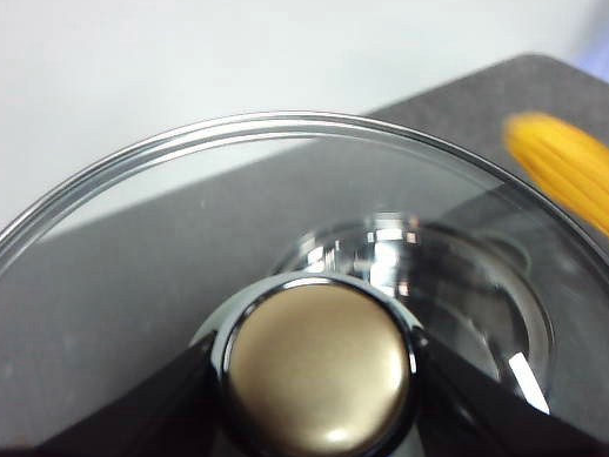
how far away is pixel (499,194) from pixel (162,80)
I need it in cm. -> approx 57.9 centimeters
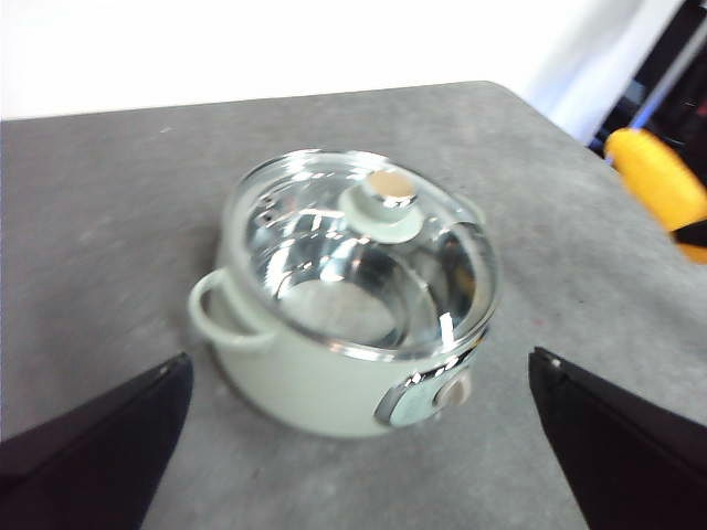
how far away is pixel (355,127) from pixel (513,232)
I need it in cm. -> approx 30.9 centimeters
